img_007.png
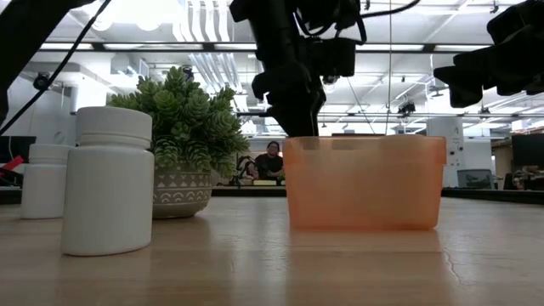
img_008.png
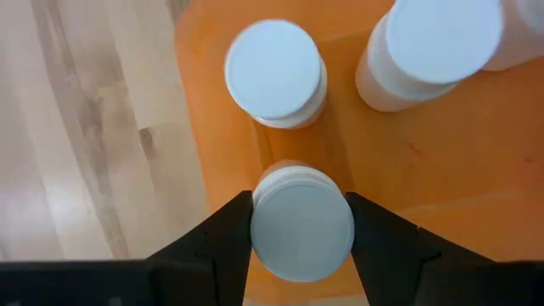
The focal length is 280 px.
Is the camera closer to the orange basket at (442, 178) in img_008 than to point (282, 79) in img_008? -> No.
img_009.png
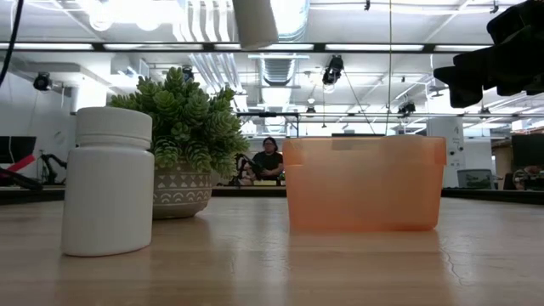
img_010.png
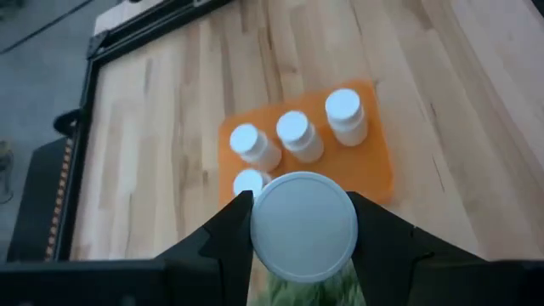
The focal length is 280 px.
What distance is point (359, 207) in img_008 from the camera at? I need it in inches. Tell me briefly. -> Somewhere near 3.6 inches.
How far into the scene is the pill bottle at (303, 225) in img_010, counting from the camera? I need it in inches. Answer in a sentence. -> The pill bottle at (303, 225) in img_010 sits about 3.6 inches away.
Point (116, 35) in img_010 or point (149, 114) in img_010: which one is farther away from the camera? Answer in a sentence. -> That's point (116, 35) in img_010.
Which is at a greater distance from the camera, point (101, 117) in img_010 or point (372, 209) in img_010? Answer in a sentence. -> Point (101, 117) in img_010 is the farther one.
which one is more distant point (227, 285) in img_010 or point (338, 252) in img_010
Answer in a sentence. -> Point (338, 252) in img_010 is further.
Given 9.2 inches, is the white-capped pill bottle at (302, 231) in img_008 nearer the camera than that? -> Yes.
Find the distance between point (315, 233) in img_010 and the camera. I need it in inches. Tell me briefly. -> 3.5 inches, roughly.
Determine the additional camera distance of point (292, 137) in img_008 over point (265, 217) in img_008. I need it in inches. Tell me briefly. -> 3.0 inches, approximately.
